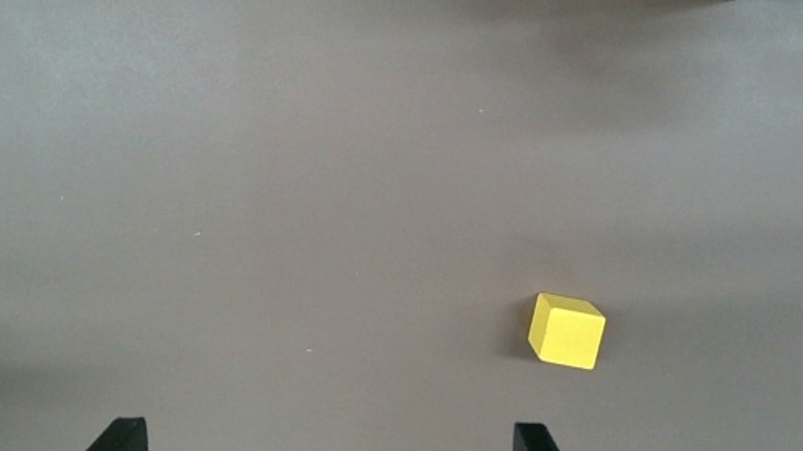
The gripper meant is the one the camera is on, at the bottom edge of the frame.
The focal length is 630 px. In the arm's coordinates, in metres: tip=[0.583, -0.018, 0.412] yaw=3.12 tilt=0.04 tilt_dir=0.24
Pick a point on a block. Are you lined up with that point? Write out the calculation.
Block: pixel (567, 332)
Going straight down, the gripper lands at: (377, 220)
Offset right in the picture ≈ 0.164 m
Offset up in the picture ≈ -0.091 m
Picture right, in the arm's axes = (cos(yaw), sin(yaw)) = (cos(3.12), sin(3.12)) = (-1.000, 0.022)
Picture up, in the arm's axes = (-sin(yaw), cos(yaw)) = (-0.022, -1.000)
Move = offset right × picture right + offset up × picture up = 0.164 × (-1.000, 0.022) + (-0.091) × (-0.022, -1.000) = (-0.162, 0.095) m
Target = tip + move = (0.583, -0.018) + (-0.162, 0.095) = (0.421, 0.077) m
Distance to move = √((-0.162)² + 0.095²) = 0.188 m
Lined up (within 0.02 m)? 0.188 ≥ 0.02, so no
